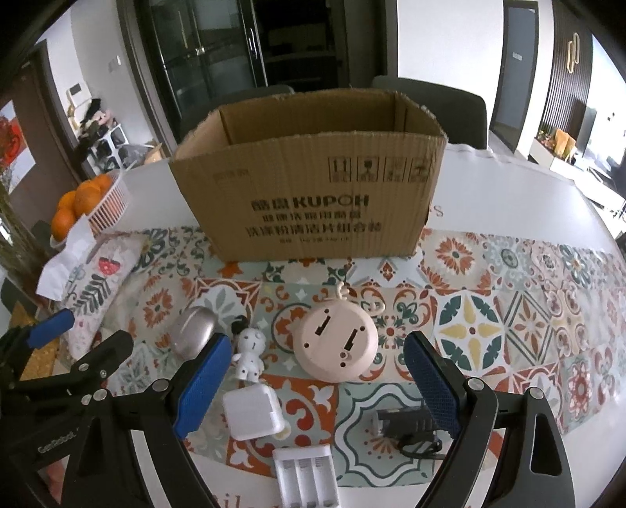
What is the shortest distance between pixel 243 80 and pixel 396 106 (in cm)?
134.0

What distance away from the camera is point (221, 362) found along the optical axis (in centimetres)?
9.9

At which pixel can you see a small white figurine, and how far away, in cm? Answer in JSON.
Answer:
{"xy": [250, 354], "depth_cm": 19.8}

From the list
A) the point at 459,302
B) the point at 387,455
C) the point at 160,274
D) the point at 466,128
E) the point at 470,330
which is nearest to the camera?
the point at 387,455

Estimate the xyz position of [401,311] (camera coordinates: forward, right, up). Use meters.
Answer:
(0.229, 0.085, -0.042)

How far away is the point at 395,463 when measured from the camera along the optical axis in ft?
0.478

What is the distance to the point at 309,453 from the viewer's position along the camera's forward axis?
14.8 cm

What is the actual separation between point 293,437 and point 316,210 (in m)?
0.201

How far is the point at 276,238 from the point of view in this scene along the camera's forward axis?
24.2 centimetres

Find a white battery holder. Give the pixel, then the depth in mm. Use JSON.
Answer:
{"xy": [307, 475], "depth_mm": 143}

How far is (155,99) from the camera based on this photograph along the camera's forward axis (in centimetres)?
103.0

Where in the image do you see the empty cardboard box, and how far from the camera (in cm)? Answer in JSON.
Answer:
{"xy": [309, 195], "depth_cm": 19.4}

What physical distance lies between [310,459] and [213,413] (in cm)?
10.0

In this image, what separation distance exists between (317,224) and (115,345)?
193mm

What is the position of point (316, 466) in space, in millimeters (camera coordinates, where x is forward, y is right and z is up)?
(147, 0, -159)

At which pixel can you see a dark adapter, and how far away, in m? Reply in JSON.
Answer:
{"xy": [407, 424], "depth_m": 0.145}

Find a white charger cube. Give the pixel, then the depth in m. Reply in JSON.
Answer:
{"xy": [254, 414], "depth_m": 0.159}

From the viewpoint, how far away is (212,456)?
6.20 inches

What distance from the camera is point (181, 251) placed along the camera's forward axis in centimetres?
31.1

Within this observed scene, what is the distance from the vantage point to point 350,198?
195mm

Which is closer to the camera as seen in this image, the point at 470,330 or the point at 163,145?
the point at 470,330

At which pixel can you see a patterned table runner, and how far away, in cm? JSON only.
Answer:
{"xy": [489, 297], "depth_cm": 22.3}

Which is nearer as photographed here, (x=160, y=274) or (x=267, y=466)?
(x=267, y=466)
